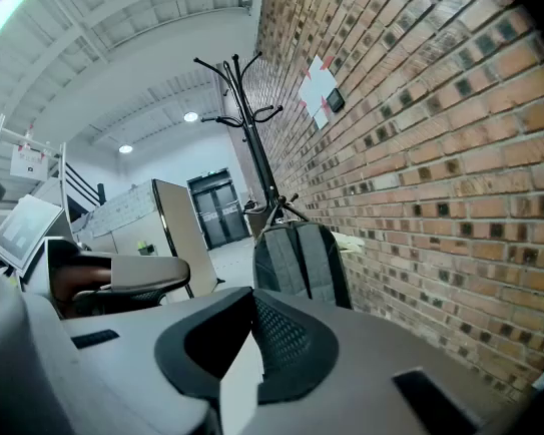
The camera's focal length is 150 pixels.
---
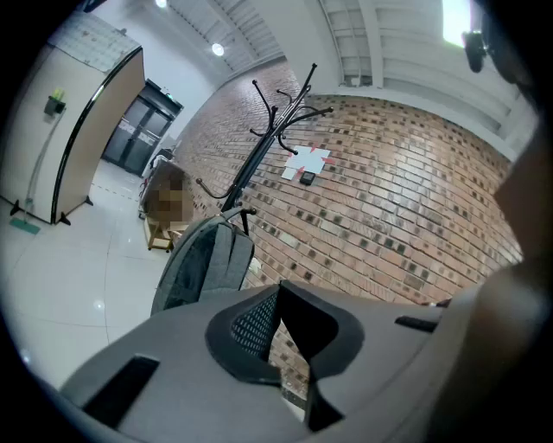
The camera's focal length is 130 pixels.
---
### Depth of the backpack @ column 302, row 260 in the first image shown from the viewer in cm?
The picture puts the backpack @ column 302, row 260 in the first image shown at a depth of 39.9 cm.

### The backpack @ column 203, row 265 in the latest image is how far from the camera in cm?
The backpack @ column 203, row 265 in the latest image has a depth from the camera of 29.6 cm.

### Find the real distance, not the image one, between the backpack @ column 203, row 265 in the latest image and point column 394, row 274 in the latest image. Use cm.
Straight-line distance, the backpack @ column 203, row 265 in the latest image to point column 394, row 274 in the latest image: 79.7 cm.

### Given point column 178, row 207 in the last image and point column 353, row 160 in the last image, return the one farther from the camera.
In terms of distance to the camera, between point column 178, row 207 in the last image and point column 353, row 160 in the last image the larger belongs to point column 178, row 207 in the last image.

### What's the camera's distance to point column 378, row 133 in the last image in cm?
In camera coordinates, point column 378, row 133 in the last image has a depth of 67.1 cm.

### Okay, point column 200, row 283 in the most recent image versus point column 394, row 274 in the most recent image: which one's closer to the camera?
Looking at point column 200, row 283 in the most recent image and point column 394, row 274 in the most recent image, the camera sits closer to point column 200, row 283 in the most recent image.

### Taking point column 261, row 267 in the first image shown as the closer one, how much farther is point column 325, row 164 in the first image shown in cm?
The difference in camera distance, point column 325, row 164 in the first image shown minus point column 261, row 267 in the first image shown, is 46.8 cm.

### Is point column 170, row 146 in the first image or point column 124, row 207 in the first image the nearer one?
Of point column 170, row 146 in the first image and point column 124, row 207 in the first image, the one in front from the camera's view is point column 124, row 207 in the first image.

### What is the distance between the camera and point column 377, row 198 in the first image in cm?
The distance from the camera to point column 377, row 198 in the first image comes out to 59.2 cm.

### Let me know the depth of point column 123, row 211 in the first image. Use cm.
From the lens, point column 123, row 211 in the first image is about 136.9 cm away.

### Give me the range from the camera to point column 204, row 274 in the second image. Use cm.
Relative to the camera, point column 204, row 274 in the second image sits at a depth of 29.6 cm.

